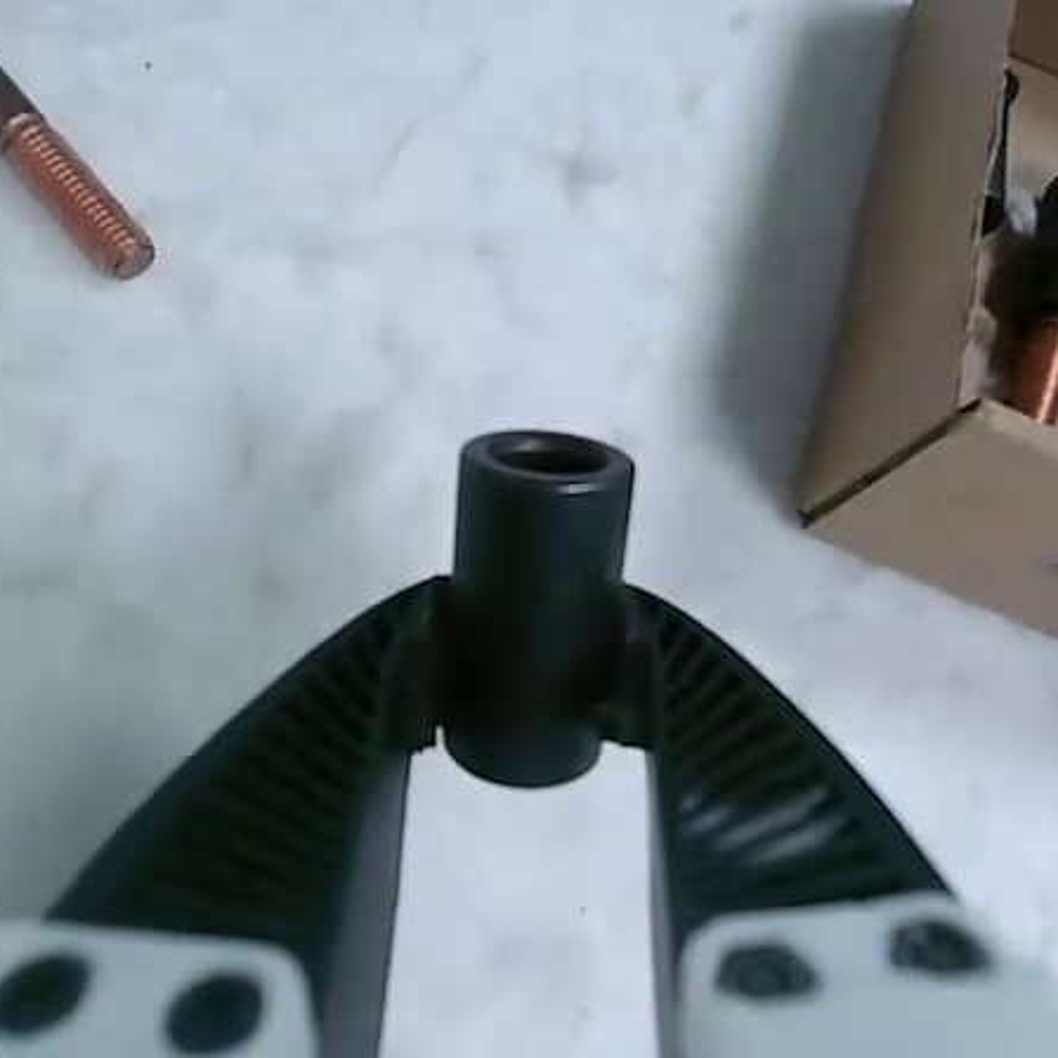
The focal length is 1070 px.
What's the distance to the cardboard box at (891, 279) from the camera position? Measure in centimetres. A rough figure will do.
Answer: roughly 20 cm
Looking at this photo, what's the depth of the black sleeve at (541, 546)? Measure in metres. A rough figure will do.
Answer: roughly 0.12 m
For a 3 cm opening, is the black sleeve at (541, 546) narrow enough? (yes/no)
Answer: yes
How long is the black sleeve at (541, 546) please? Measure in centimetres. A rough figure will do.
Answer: roughly 4 cm
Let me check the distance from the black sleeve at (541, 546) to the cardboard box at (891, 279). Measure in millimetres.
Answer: roughly 110 mm
